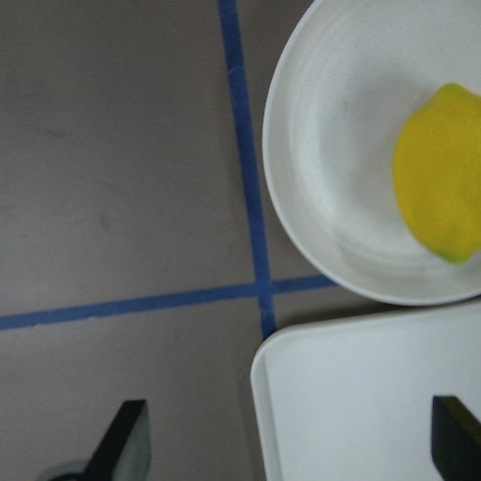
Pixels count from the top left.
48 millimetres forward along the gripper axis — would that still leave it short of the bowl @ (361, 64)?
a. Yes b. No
a. Yes
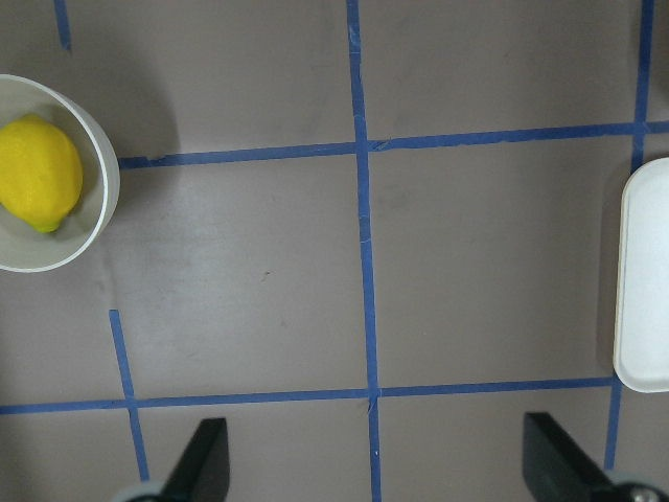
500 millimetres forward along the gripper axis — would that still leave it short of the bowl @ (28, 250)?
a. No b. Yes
a. No
